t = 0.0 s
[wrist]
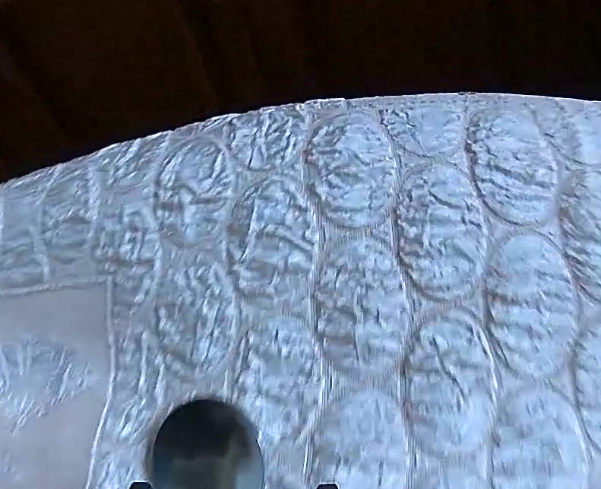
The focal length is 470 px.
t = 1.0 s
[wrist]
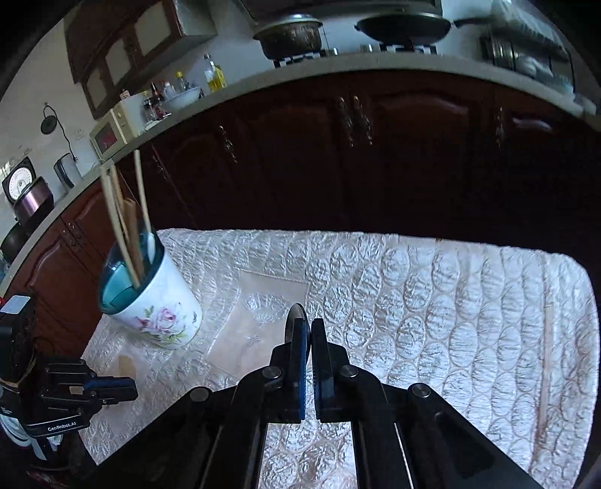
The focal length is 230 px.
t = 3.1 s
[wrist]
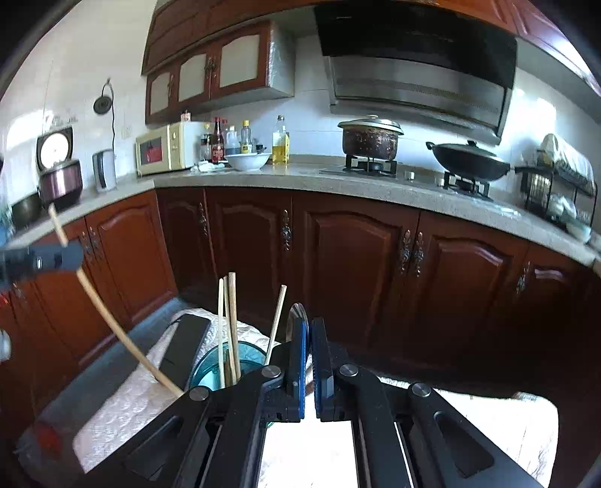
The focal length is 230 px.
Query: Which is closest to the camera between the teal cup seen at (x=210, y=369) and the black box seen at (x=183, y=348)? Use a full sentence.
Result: Comparing how far the teal cup seen at (x=210, y=369) and the black box seen at (x=183, y=348) are from the camera, the nearer is the teal cup.
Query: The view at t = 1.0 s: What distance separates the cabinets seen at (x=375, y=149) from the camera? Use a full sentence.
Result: The z-distance from the camera to the cabinets seen at (x=375, y=149) is 57.2 cm.
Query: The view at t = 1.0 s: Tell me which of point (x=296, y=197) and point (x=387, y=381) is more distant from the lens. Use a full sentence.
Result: Of point (x=296, y=197) and point (x=387, y=381), the one farther from the camera is point (x=296, y=197).
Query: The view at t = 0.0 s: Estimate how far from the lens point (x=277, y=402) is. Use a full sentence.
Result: From where the picture was taken, point (x=277, y=402) is about 14.0 cm away.
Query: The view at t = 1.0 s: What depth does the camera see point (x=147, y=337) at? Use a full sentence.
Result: The depth of point (x=147, y=337) is 23.8 cm.
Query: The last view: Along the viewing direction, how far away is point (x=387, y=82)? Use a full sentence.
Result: Seen from the camera, point (x=387, y=82) lies at a depth of 75.9 cm.
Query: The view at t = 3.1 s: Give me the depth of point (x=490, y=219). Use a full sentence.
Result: From the lens, point (x=490, y=219) is about 48.4 cm away.
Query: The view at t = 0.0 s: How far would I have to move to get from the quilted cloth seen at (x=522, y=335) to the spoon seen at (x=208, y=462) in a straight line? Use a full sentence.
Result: The distance of the quilted cloth seen at (x=522, y=335) from the spoon seen at (x=208, y=462) is about 10.4 cm.
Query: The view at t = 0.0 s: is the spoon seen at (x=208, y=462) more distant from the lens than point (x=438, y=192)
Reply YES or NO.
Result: NO.
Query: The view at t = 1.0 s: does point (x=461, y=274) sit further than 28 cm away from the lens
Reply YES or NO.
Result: NO.
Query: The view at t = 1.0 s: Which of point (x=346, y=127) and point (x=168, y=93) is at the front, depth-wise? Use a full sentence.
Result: Of point (x=346, y=127) and point (x=168, y=93), the camera is closer to point (x=346, y=127).
